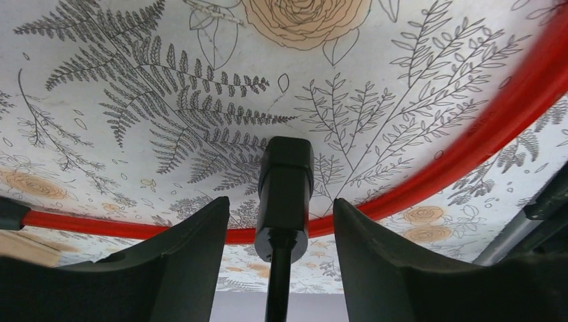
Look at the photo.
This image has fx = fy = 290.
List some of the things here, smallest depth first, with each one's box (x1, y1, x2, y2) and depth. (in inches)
1. red curved tube: [22, 6, 568, 244]; 3.9 in
2. black metal rod: [265, 248, 291, 322]; 4.6 in

